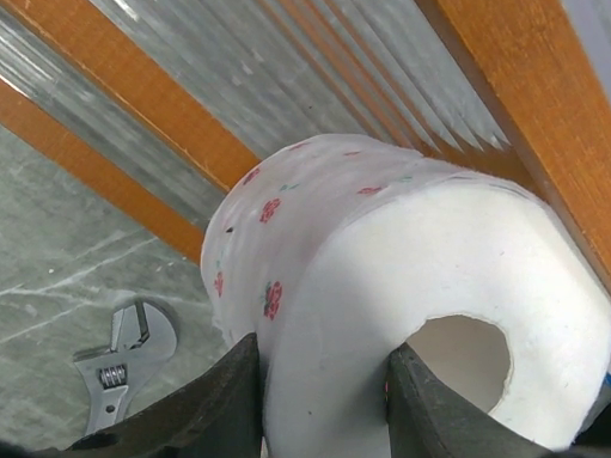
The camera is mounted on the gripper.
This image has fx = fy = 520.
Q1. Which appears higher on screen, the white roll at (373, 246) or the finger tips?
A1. the white roll at (373, 246)

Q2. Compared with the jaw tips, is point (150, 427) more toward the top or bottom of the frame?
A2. bottom

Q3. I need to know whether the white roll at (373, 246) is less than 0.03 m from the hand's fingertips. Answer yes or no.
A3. no

